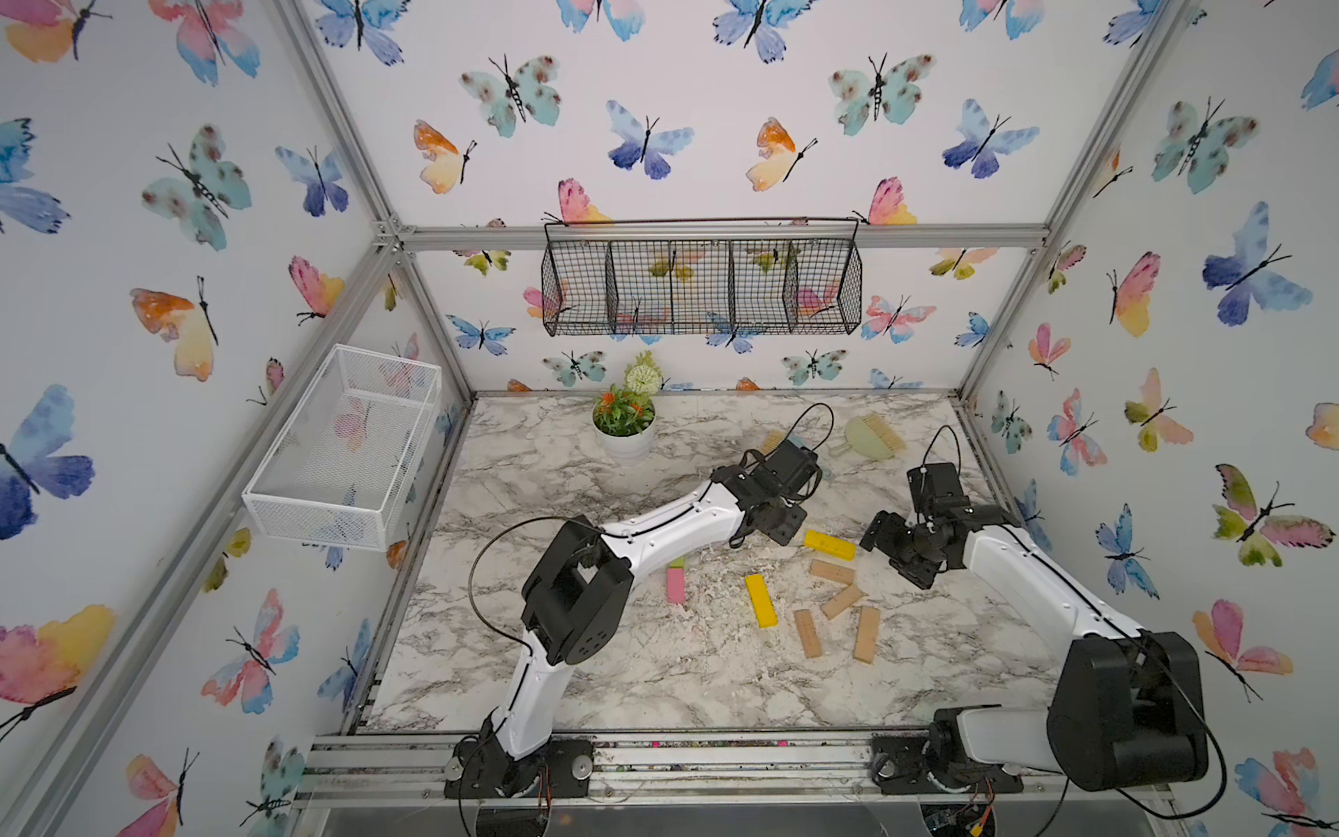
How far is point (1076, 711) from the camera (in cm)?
43.7
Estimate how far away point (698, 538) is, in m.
0.592
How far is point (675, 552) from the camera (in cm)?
57.2
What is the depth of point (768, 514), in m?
0.671
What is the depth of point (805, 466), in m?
0.708
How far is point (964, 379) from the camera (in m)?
1.237
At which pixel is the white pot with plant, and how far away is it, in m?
(624, 413), 0.976 m
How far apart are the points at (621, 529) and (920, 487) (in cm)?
42.8
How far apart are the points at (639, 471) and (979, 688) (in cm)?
70.1
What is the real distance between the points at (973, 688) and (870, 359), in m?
0.683
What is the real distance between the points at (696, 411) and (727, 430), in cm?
9.0
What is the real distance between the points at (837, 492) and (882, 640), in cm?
30.1
